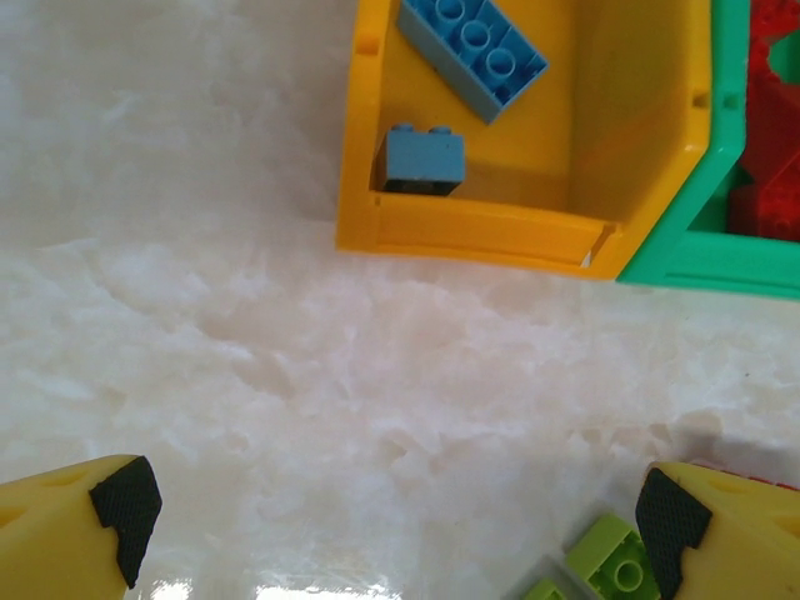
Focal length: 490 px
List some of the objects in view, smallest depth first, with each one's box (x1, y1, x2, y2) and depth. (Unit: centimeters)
- blue toy brick: [376, 124, 466, 196]; 19.4 cm
- green plastic bin: [619, 0, 800, 299]; 19.9 cm
- lime green toy brick: [566, 515, 660, 600]; 21.3 cm
- red toy brick: [740, 81, 800, 185]; 22.0 cm
- blue toy brick: [396, 0, 548, 124]; 22.0 cm
- red toy brick: [729, 184, 800, 242]; 23.1 cm
- red toy brick: [748, 39, 780, 88]; 23.4 cm
- yellow plastic bin: [338, 0, 711, 279]; 23.9 cm

